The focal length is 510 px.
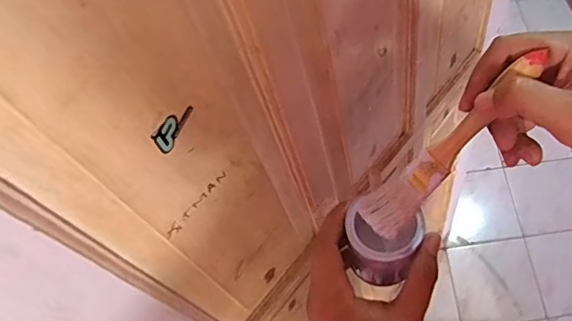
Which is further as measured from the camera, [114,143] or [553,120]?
[114,143]

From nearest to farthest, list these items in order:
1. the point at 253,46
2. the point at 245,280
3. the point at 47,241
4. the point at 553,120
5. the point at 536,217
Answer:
the point at 553,120
the point at 47,241
the point at 253,46
the point at 245,280
the point at 536,217

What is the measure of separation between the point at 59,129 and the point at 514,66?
10.61 inches

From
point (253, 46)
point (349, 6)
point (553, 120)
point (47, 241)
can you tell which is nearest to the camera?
point (553, 120)

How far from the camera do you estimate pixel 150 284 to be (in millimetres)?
483

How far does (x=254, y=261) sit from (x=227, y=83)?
276mm

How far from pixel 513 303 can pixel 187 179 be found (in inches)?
62.88

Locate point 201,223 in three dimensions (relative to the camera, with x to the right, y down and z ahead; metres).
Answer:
(-0.071, 0.057, 0.490)

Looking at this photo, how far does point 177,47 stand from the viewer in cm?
35.6

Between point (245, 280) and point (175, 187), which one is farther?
point (245, 280)

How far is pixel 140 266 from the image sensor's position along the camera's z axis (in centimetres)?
46.9

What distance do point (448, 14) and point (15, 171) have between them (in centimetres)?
55.1

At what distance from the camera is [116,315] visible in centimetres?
46.5

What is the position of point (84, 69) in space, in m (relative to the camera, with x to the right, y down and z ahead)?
(-0.108, -0.051, 0.315)

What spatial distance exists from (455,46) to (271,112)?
0.432m

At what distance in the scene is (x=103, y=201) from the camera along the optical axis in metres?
0.388

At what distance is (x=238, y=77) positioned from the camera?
424 mm

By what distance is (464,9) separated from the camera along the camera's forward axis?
0.706 m

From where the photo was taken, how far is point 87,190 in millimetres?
371

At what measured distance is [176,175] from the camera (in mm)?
429

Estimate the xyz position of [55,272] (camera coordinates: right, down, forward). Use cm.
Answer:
(-14.6, 7.4, 38.1)

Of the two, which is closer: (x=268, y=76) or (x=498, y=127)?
(x=498, y=127)

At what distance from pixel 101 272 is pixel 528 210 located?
165.8 centimetres
